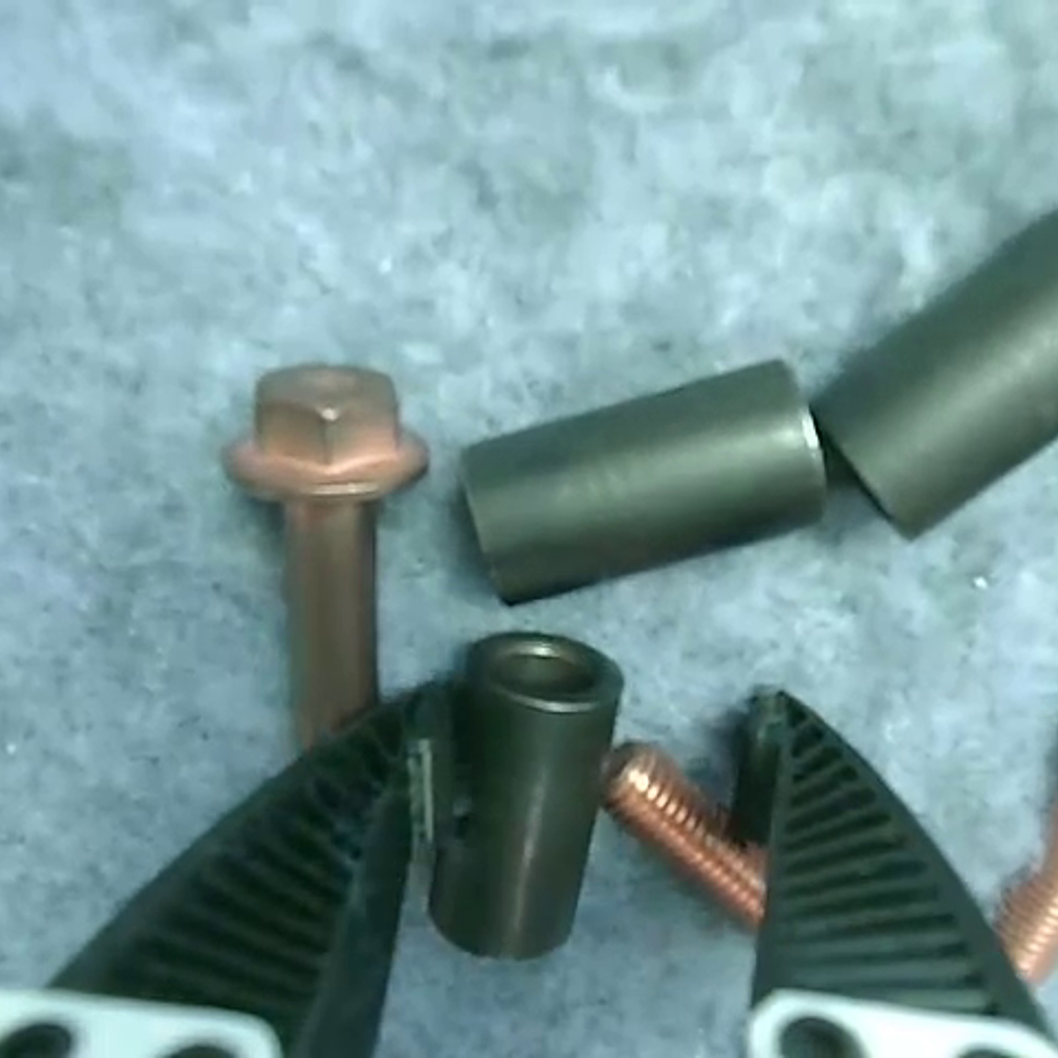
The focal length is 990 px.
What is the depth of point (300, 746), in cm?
11.6
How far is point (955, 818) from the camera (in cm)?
12.3
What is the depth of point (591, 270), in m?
0.102
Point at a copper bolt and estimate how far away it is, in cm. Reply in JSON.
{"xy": [325, 552], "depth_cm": 10.2}
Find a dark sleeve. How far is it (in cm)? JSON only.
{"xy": [516, 796], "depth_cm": 10.4}
